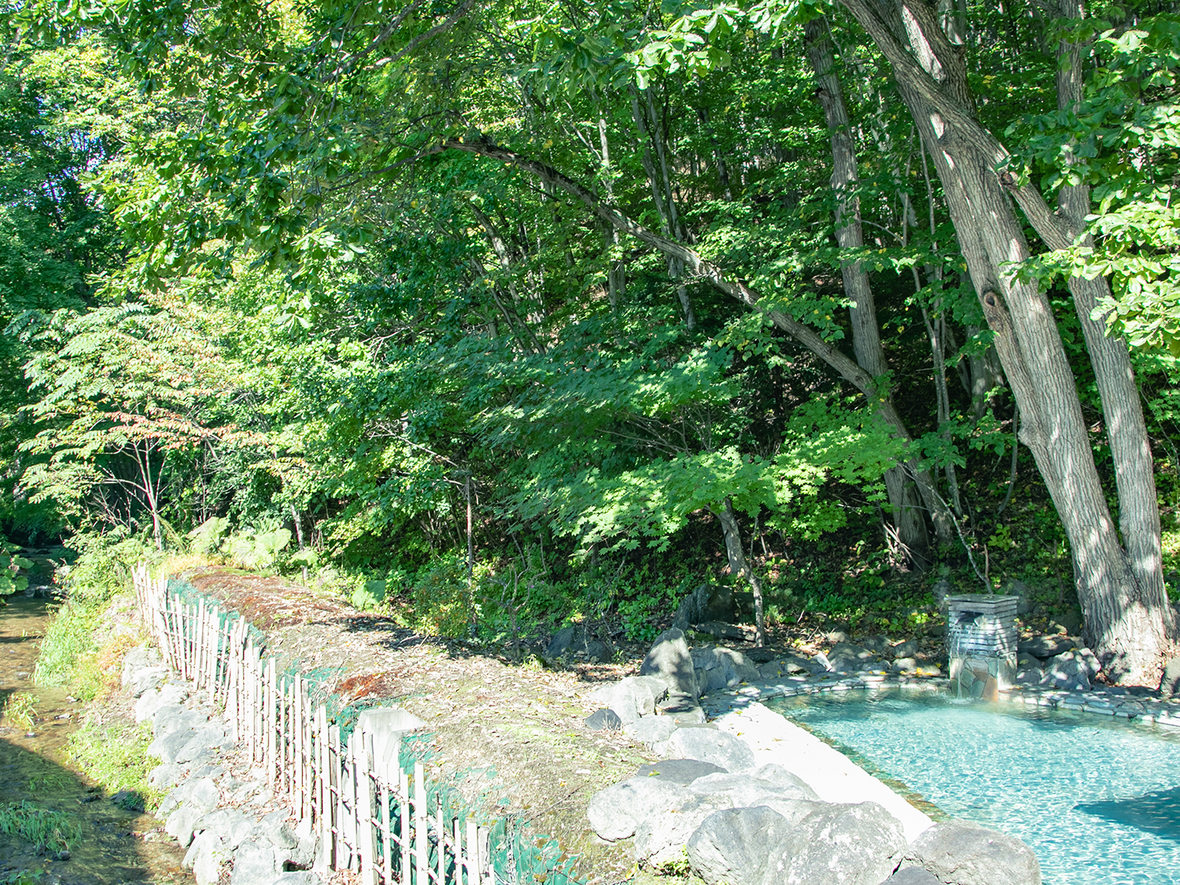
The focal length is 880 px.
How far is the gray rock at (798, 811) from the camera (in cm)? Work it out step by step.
Opposite edges: (759, 800), (827, 804)
Real size ≈ 27.6 cm
Size in the image = √((827 − 759)² + (804 − 800)²) = 68 px
Distance from the camera = focal length × real size ÷ size in the image = 880 × 27.6 ÷ 68 = 357.2 cm
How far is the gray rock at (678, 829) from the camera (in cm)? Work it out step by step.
Opposite edges: (633, 854), (730, 804)
Real size ≈ 43.6 cm
Size in the image = √((730 − 633)² + (854 − 804)²) = 109 px
Distance from the camera = focal length × real size ÷ size in the image = 880 × 43.6 ÷ 109 = 352.0 cm
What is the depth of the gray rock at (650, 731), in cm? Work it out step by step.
Opposite edges: (627, 734), (676, 723)
Real size ≈ 34.2 cm
Size in the image = √((676 − 627)² + (734 − 723)²) = 50 px
Distance from the camera = focal length × real size ÷ size in the image = 880 × 34.2 ÷ 50 = 601.9 cm
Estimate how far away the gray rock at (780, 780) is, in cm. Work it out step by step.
Opposite edges: (756, 767), (818, 799)
Real size ≈ 34.3 cm
Size in the image = √((818 − 756)² + (799 − 767)²) = 70 px
Distance from the camera = focal length × real size ÷ size in the image = 880 × 34.3 ÷ 70 = 431.2 cm
